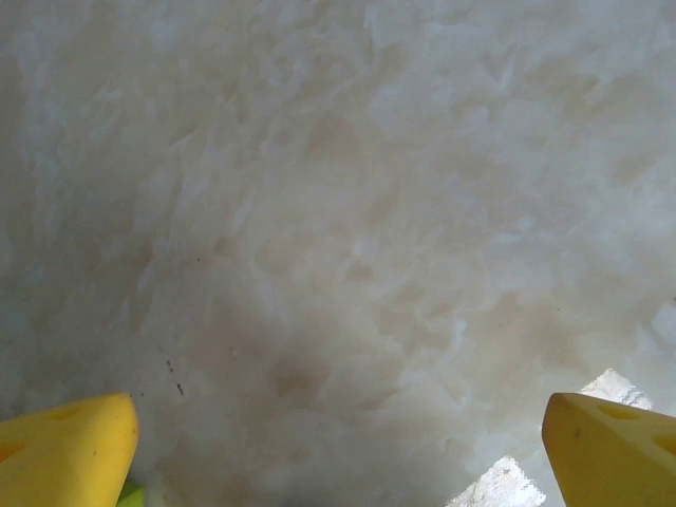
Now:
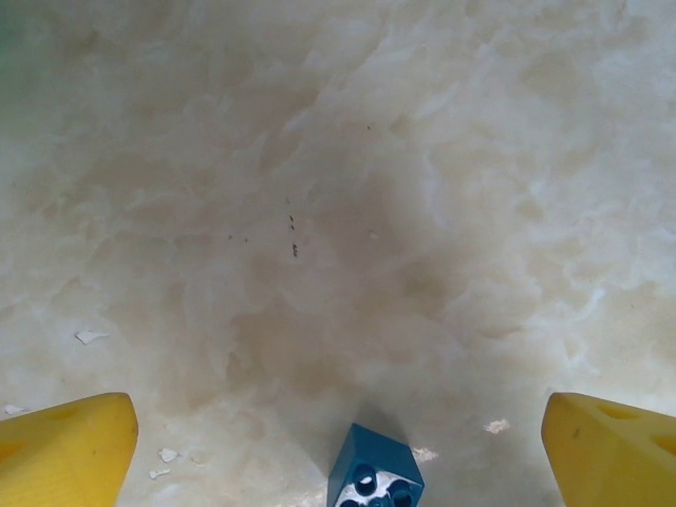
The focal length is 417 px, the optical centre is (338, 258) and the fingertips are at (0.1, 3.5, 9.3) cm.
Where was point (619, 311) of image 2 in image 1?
[488, 335]
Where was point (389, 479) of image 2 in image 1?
out of view
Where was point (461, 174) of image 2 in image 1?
[286, 266]
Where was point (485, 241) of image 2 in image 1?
[330, 318]
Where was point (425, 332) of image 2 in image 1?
[310, 424]
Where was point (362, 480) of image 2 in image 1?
out of view
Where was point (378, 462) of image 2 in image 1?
out of view
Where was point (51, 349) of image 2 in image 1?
out of view
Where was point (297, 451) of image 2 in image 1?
out of view
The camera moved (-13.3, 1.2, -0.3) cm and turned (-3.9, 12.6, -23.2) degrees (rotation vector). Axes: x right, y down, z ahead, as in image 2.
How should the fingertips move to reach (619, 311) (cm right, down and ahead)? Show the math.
Match in image 1: (488, 335)
Lens distortion: small
With the camera's turn undone = (488, 335) rotated by (3.9, -12.6, 23.2) degrees = (358, 336)
Shift in x = 358 - 619 = -261 px
Pixels from centre = 358 - 338 = 20 px
Depth = (focal length * move right - pixels from centre * move ahead) / shift = (417 * (-13.3) - 20 * (-0.3)) / (-261) = (-5546.1 - (-6)) / (-261) = -5540.1 / (-261) = 21.2 cm
Right of the camera ≈ 14.5 cm
Down from the camera ≈ 2.7 cm
From the fingertips = (right, down, depth) - fingertips = (14.5, 2.7, 21.2) - (0.1, 3.5, 9.3) = (14.4, -0.8, 11.9) cm
Is that point where the fingertips would close? no
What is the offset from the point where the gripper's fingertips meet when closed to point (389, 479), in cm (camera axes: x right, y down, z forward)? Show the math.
Match in image 1: out of view, so can't triangulate
Estimated depth ≈ 16.8 cm
Right of the camera = (x - centre x) * depth / focal length = (389 - 338) * 16.8 / 417 = 2.1 cm
Down from the camera = (y - centre y) * depth / focal length = (479 - 258) * 16.8 / 417 = 8.9 cm
From the fingertips = (right, down, depth) - fingertips = (2.1, 8.9, 16.8) - (0.1, 3.5, 9.3) = (2.0, 5.4, 7.5) cm
Is that point where the fingertips would close? no
